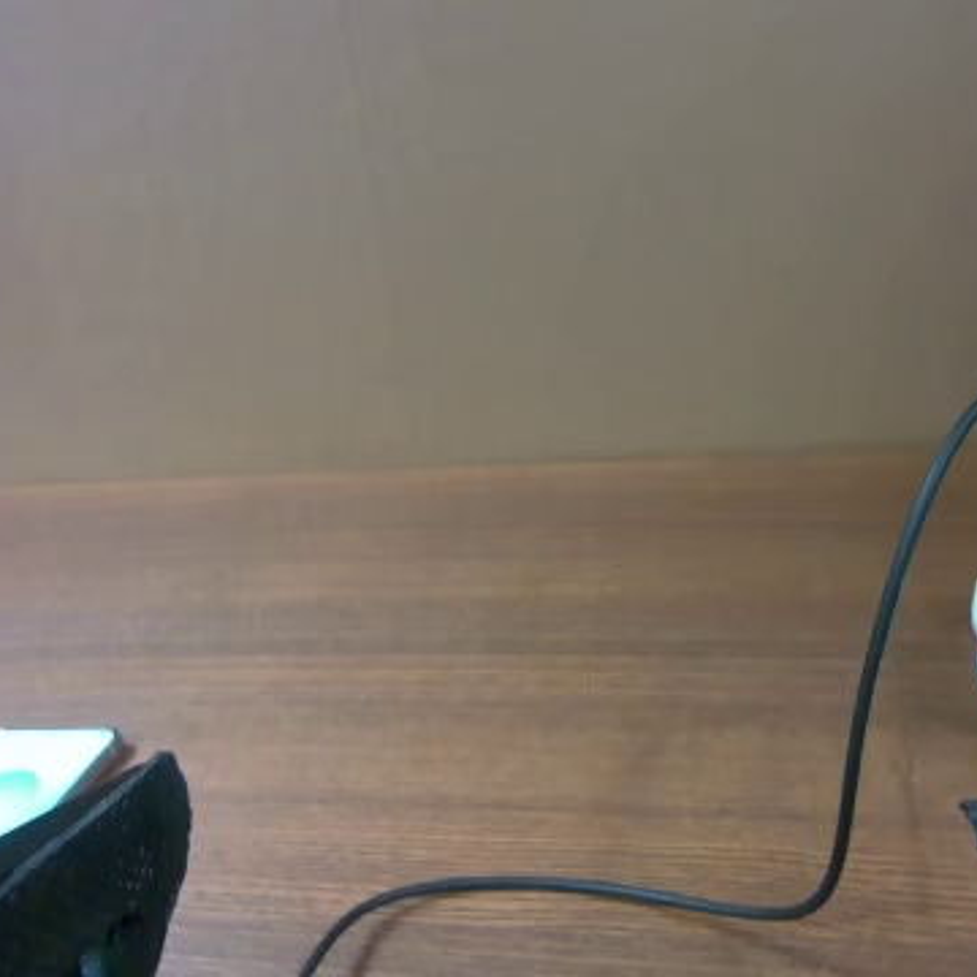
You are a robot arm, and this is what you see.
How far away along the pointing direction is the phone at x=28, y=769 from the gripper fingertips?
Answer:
Still 8.5 in.
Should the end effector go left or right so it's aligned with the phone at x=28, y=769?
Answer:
From what I can see, left.
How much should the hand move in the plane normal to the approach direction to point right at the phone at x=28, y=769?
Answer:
It's 9.9 in to the left and 7.7 in down in the gripper's frame.
